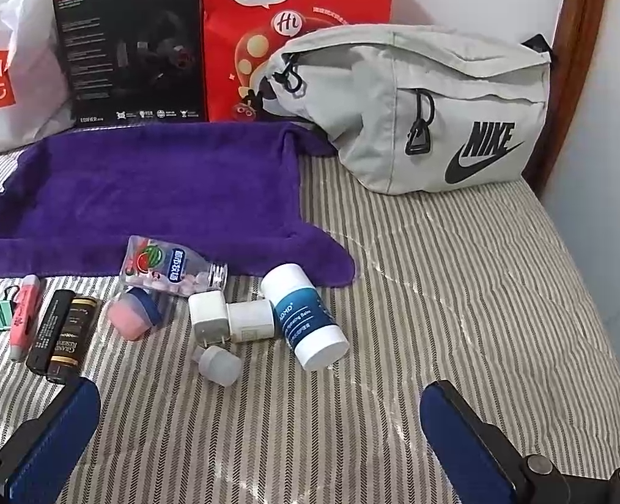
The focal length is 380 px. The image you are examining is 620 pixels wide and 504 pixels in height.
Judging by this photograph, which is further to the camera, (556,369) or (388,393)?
(556,369)

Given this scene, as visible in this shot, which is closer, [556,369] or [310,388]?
[310,388]

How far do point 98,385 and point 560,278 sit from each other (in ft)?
1.53

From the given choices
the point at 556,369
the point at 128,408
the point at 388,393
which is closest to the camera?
the point at 128,408

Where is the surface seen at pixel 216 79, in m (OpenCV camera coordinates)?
(-0.116, -0.227, 0.445)

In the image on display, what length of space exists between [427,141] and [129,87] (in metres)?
0.40

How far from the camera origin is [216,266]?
281 millimetres

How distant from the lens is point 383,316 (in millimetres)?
300

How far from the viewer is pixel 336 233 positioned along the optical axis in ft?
1.19

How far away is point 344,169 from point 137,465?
14.81 inches

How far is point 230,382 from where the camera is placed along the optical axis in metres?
0.24

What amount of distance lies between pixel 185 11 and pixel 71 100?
0.23m

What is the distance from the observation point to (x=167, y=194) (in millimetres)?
375

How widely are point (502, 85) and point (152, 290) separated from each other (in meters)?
0.45

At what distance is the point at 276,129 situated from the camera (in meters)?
0.43

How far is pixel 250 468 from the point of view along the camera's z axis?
203mm

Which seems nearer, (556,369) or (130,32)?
(556,369)

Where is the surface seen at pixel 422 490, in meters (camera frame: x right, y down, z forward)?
(0.079, 0.152, 0.202)

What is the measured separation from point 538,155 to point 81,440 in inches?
29.84

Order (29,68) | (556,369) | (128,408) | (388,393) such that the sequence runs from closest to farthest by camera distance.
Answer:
(128,408) < (388,393) < (556,369) < (29,68)

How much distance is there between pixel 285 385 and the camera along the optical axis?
0.25m

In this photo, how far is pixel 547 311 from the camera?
1.064 feet

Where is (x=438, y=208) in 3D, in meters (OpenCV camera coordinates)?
(0.148, -0.051, 0.415)
